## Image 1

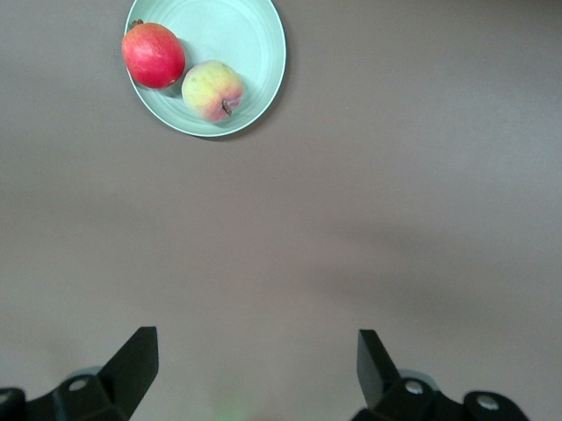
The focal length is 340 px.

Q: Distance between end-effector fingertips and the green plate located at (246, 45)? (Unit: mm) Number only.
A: 443
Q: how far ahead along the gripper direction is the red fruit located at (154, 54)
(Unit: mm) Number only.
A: 299
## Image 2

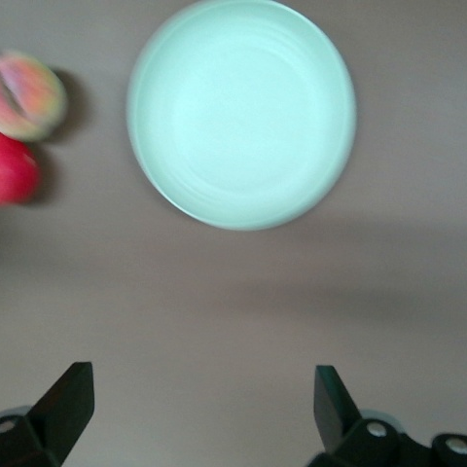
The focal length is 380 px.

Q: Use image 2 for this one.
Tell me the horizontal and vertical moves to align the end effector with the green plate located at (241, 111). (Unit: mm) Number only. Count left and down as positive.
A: [-24, -163]
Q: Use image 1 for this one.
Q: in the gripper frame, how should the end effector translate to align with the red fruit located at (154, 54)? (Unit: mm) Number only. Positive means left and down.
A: [152, -230]
